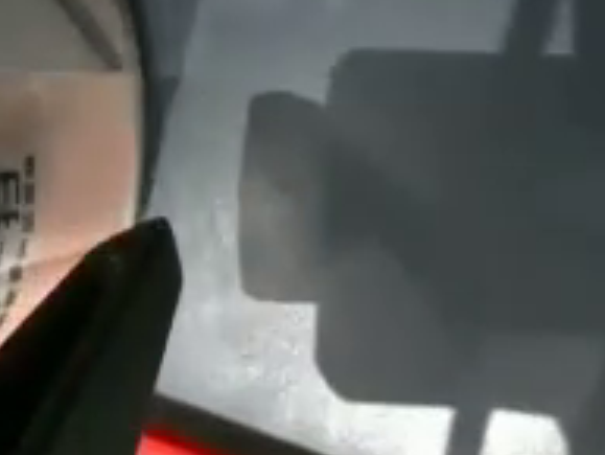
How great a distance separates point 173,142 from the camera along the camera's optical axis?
173mm

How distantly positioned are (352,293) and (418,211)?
18 mm

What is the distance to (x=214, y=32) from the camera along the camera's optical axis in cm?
16.9

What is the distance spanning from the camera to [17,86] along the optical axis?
13.6 centimetres

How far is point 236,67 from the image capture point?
0.554 feet

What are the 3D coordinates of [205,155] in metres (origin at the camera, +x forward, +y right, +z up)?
(0.172, -0.015, 0.012)

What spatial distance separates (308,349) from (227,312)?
0.049 feet

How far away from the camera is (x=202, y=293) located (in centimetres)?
17.7

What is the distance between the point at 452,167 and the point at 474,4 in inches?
1.00

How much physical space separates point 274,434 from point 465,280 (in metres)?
0.044

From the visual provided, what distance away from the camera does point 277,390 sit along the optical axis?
0.177 metres

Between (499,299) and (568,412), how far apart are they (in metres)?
0.023

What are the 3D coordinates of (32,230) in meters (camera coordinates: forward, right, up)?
(0.139, -0.033, -0.001)

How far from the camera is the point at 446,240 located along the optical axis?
0.165 meters

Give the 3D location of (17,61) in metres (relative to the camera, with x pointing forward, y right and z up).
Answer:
(0.137, -0.034, 0.021)

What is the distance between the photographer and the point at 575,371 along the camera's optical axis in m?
0.164

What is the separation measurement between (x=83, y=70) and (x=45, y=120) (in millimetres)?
15

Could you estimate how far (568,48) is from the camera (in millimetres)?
155
